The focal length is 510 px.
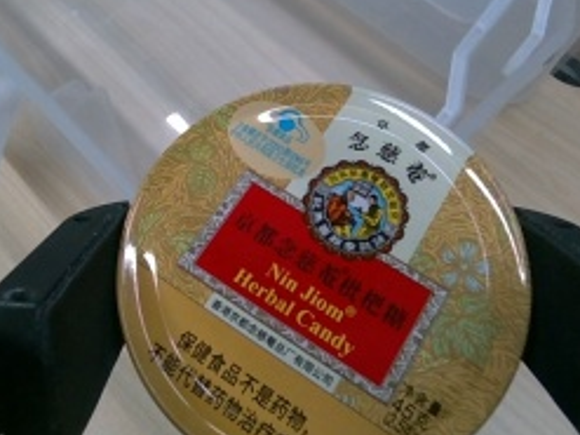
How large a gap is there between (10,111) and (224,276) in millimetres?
145

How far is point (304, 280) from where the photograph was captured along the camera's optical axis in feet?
0.261

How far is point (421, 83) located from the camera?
313mm

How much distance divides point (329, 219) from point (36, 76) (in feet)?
0.886

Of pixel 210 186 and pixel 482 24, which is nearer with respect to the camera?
pixel 210 186

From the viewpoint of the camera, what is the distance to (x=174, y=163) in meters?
0.082

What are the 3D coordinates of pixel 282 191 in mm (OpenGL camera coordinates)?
(-1, 4, -81)

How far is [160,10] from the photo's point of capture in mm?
319

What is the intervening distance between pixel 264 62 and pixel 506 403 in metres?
0.221

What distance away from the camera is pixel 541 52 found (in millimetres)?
197

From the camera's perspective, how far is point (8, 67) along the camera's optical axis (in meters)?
0.168

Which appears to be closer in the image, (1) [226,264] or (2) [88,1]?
(1) [226,264]

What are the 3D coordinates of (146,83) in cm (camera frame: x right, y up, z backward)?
(-8.4, 7.9, -29.2)

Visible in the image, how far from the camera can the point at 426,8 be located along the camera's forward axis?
33.8cm

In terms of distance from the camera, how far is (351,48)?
319mm

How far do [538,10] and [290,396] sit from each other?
181mm

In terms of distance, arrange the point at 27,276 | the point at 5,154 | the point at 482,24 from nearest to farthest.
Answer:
the point at 27,276
the point at 482,24
the point at 5,154

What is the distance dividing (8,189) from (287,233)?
8.87 inches

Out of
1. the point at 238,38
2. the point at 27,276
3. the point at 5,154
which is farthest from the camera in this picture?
the point at 238,38

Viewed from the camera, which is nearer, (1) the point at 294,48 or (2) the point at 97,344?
(2) the point at 97,344

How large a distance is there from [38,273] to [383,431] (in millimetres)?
54

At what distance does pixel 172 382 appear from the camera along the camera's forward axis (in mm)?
76

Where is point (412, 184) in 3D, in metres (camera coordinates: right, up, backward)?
(0.019, 0.005, -0.082)
